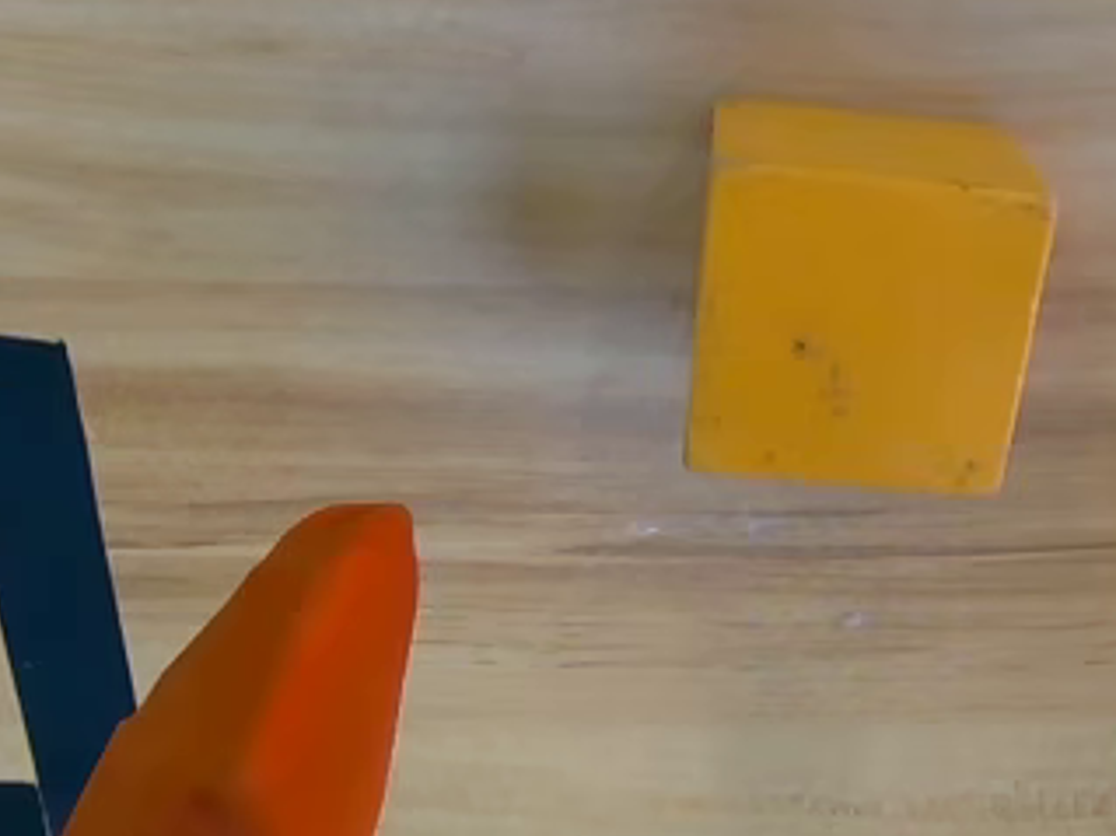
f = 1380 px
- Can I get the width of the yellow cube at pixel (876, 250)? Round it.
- Looks like 0.04 metres.
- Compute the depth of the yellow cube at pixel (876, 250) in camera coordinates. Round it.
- 0.16 metres, roughly.
